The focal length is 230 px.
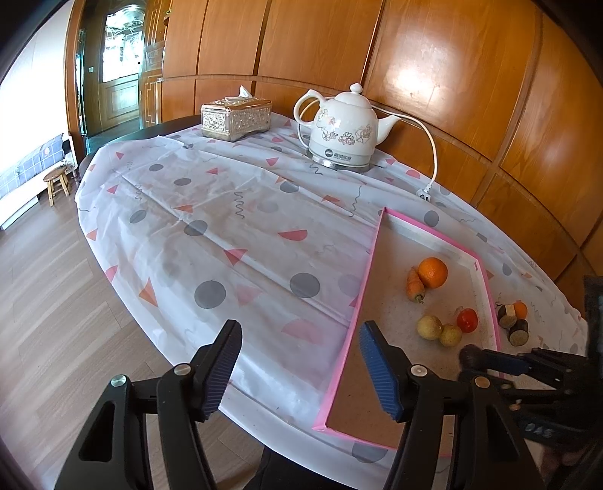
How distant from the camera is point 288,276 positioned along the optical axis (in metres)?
0.239

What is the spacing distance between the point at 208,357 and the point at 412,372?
0.077 meters

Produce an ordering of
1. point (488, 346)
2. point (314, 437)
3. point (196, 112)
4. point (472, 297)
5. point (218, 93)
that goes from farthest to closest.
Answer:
point (196, 112) > point (218, 93) > point (472, 297) > point (488, 346) > point (314, 437)

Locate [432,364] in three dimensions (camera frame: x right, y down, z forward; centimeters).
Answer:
(13.4, 10.2, 19.0)

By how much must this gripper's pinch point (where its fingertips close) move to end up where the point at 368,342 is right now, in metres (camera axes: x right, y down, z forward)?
(0.032, 0.002, -0.030)

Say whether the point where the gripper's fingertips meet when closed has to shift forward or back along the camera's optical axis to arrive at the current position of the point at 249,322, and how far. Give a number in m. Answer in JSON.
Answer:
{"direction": "forward", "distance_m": 0.066}

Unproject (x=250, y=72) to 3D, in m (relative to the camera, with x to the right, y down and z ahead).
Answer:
(-0.168, -0.655, 0.581)

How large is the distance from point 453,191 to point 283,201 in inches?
17.82

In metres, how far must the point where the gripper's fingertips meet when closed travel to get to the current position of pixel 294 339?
0.070

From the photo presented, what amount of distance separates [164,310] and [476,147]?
0.669 m

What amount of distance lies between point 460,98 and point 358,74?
0.873 feet

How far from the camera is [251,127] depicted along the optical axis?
531mm

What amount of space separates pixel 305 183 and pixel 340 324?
0.871 feet

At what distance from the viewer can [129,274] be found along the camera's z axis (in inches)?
8.65

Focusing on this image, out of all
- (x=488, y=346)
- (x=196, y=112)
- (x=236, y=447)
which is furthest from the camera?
(x=196, y=112)

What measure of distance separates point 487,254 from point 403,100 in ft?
1.349

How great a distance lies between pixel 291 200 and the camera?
344mm

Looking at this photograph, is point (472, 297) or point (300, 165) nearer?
point (472, 297)

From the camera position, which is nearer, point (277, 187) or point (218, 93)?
point (277, 187)

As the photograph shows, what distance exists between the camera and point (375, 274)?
10.28 inches

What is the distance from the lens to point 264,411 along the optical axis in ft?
0.523

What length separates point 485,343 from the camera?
8.09 inches

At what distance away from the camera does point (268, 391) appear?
0.548 feet

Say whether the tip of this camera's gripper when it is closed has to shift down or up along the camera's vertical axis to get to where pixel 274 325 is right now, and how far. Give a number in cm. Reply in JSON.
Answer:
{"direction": "down", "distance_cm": 2.1}

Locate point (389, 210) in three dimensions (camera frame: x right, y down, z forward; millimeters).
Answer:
(132, -78, 320)

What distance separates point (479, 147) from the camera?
1.228 feet

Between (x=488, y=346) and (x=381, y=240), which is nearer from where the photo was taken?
(x=488, y=346)
